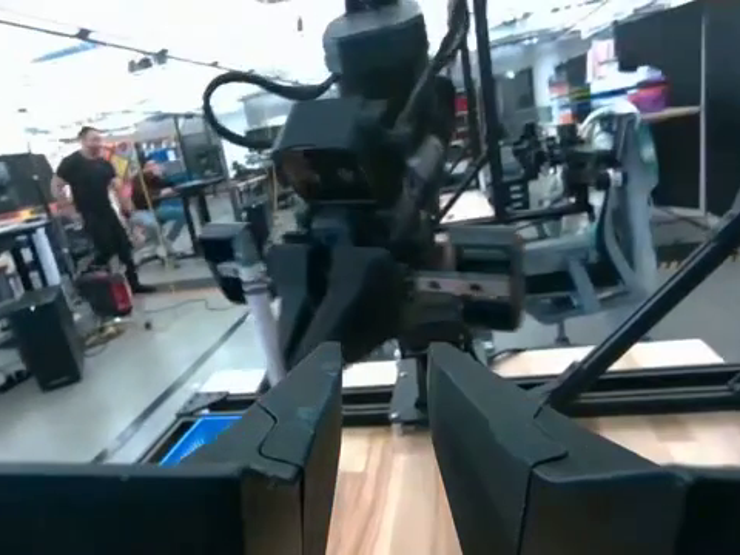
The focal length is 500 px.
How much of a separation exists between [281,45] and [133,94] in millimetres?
1616

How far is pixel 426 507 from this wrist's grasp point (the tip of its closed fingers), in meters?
0.442

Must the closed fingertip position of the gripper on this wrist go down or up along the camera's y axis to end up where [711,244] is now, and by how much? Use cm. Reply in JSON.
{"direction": "up", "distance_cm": 5.3}

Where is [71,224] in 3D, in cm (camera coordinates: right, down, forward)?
(-271.9, -48.3, 438.5)

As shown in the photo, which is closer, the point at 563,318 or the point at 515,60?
the point at 563,318

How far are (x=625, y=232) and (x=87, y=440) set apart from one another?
269.4cm

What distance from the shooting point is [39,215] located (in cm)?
397.2

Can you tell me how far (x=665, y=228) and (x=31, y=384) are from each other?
5.123m

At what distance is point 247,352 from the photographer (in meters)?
3.284

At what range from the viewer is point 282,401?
0.247ft

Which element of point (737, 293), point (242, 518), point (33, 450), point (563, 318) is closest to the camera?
point (242, 518)

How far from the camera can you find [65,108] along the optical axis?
15.008 ft

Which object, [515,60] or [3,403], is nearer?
[3,403]

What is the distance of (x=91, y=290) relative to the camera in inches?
171.33

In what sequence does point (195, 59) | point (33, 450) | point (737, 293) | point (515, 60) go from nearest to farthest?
point (33, 450)
point (737, 293)
point (515, 60)
point (195, 59)

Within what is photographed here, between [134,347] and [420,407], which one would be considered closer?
[420,407]

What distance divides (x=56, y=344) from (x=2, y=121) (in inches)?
100.32

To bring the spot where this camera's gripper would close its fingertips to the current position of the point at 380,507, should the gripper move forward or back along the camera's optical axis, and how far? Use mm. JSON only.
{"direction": "forward", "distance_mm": 395}

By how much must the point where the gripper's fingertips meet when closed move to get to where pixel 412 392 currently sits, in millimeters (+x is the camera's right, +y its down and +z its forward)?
(51, 132, 554)

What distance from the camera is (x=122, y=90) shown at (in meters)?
4.759

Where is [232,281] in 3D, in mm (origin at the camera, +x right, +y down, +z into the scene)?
(-87, 3, 311)

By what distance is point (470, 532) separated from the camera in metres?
0.080

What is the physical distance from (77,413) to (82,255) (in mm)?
2191

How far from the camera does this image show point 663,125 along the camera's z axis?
413.8 centimetres

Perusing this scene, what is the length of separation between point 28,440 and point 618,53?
5187 mm

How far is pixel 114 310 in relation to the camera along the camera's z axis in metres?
4.392

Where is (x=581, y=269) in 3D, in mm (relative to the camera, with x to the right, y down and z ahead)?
(786, -31, 1900)
